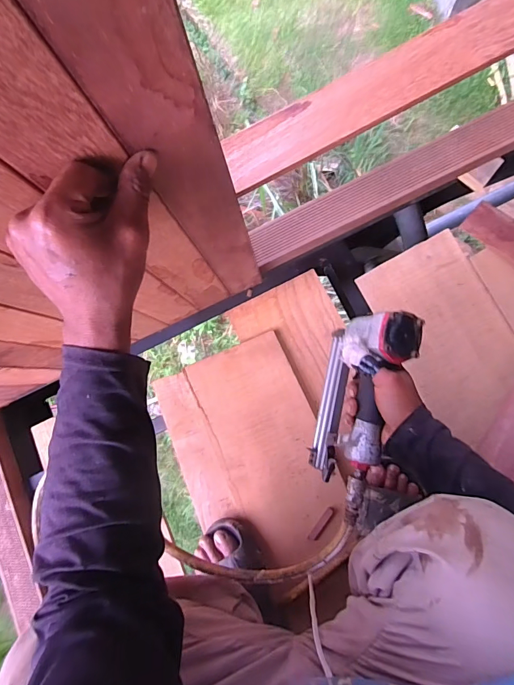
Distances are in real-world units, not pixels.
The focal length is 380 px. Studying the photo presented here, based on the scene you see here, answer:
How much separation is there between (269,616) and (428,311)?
1.913 feet

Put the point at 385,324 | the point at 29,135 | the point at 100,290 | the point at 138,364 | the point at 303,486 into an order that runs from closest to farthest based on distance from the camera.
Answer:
the point at 29,135 < the point at 100,290 < the point at 138,364 < the point at 385,324 < the point at 303,486

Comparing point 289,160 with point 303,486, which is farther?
point 303,486

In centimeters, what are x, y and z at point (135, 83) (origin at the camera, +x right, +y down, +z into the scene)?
(-7.1, -15.0, 21.2)

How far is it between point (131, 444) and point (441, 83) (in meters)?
0.470

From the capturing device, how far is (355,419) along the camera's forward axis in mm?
491

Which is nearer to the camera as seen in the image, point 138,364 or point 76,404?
point 76,404

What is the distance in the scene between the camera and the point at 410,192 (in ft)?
2.214

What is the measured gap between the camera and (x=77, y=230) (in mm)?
230

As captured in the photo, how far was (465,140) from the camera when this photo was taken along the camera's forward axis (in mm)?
655

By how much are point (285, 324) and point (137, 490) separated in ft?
1.503

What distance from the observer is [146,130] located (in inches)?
9.82

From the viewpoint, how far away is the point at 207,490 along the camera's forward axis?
2.345 ft

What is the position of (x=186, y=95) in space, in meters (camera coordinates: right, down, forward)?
(-0.046, -0.159, 0.236)

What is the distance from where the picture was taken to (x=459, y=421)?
2.235 ft

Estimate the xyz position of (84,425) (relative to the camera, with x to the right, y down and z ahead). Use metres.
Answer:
(-0.127, 0.060, 0.278)

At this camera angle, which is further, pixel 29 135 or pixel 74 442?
pixel 74 442

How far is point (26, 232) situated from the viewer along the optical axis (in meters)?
0.227

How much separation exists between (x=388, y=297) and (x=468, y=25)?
1.308ft

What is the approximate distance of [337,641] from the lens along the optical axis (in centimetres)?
42.8

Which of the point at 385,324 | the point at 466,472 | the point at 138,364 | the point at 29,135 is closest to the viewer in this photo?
the point at 29,135

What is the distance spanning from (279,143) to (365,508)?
54.8 cm

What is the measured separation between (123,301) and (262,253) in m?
0.430
